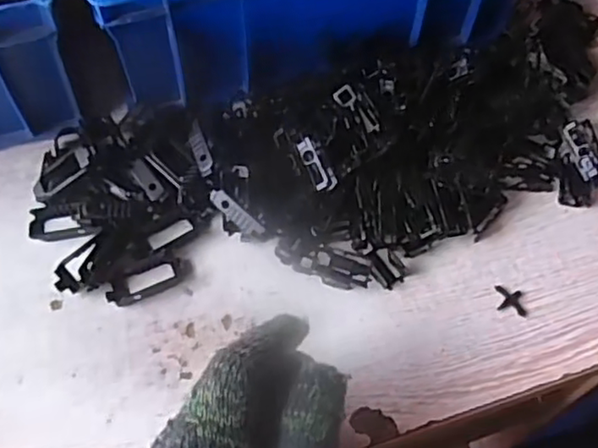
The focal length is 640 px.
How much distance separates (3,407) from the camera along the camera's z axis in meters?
0.383

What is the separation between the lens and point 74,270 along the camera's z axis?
417mm

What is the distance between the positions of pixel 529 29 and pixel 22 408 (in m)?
0.480

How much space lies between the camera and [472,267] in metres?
0.435

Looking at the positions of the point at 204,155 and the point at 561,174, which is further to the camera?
the point at 561,174

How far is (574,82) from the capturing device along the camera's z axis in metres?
0.501

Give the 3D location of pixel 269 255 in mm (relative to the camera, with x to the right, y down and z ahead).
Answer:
(-20, 20, 432)

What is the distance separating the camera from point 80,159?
0.426 m

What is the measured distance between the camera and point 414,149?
1.441 feet

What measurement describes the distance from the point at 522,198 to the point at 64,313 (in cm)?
32.3

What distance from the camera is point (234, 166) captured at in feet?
1.403

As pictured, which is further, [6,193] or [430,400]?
[6,193]

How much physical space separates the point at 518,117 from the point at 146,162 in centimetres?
27.7

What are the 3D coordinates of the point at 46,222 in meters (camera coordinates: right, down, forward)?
(-0.172, -0.002, 0.440)

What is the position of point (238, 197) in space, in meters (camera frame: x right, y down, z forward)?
(-0.040, -0.019, 0.425)

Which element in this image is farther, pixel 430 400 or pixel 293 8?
pixel 293 8

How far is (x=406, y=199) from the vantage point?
0.429 m

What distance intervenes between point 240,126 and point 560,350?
0.260m

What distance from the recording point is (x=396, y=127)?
17.36 inches

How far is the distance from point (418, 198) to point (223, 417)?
0.663ft

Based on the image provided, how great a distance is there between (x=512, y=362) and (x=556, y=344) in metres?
0.032
